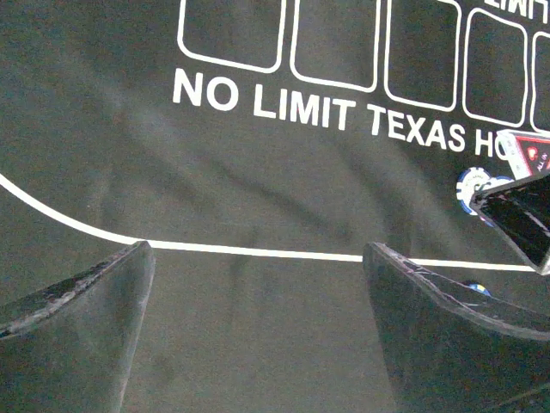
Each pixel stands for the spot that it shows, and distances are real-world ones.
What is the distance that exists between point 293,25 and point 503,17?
0.206 meters

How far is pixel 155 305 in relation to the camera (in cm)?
22.6

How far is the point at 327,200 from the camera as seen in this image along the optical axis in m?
0.269

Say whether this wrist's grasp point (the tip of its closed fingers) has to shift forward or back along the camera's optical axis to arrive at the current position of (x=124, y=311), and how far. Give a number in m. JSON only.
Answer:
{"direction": "back", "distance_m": 0.032}

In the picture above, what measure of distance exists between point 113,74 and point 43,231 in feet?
0.338

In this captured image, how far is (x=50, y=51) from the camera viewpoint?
0.691 ft

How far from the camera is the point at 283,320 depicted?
25.5cm

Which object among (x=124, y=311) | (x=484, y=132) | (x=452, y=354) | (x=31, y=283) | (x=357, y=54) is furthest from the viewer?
(x=484, y=132)

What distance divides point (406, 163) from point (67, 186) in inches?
9.45

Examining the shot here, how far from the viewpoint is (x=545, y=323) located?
72mm

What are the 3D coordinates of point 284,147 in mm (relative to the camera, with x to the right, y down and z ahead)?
(6, -41, 259)

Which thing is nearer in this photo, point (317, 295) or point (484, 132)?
point (317, 295)

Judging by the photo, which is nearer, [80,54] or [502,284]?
[80,54]

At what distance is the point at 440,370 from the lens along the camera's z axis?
87 mm

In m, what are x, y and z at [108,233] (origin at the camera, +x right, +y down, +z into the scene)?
(-0.100, 0.016, 0.218)

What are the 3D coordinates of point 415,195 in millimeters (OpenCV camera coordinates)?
(111, -8, 296)

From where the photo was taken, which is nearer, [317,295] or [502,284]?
[317,295]

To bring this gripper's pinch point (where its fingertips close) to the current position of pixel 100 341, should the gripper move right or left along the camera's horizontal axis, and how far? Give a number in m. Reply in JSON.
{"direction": "left", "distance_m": 0.040}

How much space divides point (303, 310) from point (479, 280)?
0.162m

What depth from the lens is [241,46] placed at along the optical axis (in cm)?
25.1

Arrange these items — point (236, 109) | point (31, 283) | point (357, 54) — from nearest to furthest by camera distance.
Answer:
1. point (31, 283)
2. point (236, 109)
3. point (357, 54)

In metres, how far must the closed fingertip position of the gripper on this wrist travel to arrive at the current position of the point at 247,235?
0.099

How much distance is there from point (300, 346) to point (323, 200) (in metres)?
0.103

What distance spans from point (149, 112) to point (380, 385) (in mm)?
256

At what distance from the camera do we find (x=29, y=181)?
0.205 m

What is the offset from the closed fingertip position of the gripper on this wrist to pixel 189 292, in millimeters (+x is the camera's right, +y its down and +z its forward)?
(-46, 37, 85)

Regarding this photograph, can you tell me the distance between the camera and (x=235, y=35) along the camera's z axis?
24.9 cm
